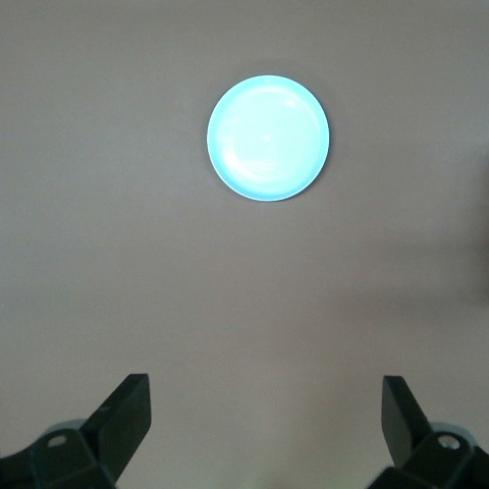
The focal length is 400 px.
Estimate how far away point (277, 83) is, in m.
0.59
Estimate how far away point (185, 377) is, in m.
0.67
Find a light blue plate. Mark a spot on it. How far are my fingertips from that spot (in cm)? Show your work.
Where the fingertips would meet: pixel (265, 398), depth ≈ 16.4 cm
Light blue plate: pixel (268, 126), depth ≈ 60.3 cm
Forward = object depth - fingertip depth = 60.3 - 16.4 = 43.9 cm
Right of the fingertips ≈ -2.3 cm
Down from the fingertips ≈ -24.9 cm
Distance = √(forward² + right² + down²) = √(43.9² + (-2.3)² + (-24.9)²) = 50.5 cm
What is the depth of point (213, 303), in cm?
65.1
